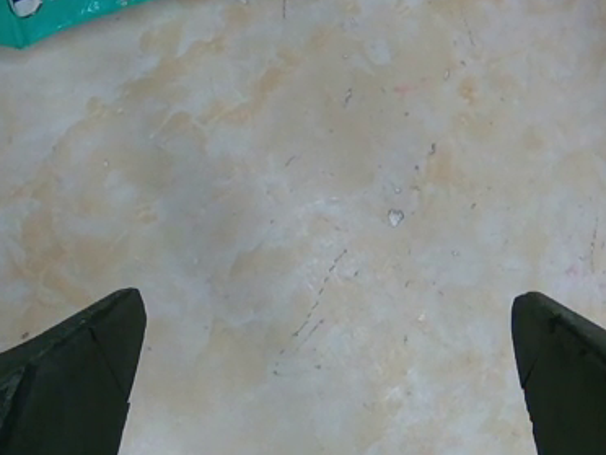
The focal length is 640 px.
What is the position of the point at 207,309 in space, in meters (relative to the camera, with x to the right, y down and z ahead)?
(-0.042, 0.036, 0.285)

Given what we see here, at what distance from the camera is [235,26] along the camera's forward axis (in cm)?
30.1

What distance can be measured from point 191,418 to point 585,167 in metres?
0.261

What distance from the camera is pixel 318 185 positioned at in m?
0.308

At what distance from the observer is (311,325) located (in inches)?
11.84

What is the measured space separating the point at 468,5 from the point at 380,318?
179 mm

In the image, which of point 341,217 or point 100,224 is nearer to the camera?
point 100,224

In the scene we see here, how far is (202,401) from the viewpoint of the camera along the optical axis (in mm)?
280

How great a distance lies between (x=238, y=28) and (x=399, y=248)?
0.133 meters

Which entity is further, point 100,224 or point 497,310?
point 497,310

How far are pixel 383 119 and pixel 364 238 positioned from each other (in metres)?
0.062

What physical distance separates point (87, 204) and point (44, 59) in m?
0.064

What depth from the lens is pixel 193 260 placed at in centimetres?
28.4

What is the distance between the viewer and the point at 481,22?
0.350 m

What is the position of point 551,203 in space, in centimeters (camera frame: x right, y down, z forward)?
(14.1, -1.4, 35.6)

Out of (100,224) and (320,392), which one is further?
(320,392)

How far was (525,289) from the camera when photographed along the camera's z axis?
0.344 meters

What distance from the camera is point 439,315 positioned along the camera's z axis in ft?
1.064

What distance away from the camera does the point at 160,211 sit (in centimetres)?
28.2

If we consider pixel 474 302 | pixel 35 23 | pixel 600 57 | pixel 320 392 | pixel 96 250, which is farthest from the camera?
pixel 600 57

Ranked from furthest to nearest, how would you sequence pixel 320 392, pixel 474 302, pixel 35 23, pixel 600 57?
pixel 600 57
pixel 474 302
pixel 320 392
pixel 35 23

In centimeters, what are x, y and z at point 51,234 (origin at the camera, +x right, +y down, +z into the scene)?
(-10.4, 0.3, 26.5)

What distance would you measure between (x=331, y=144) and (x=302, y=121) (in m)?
0.018
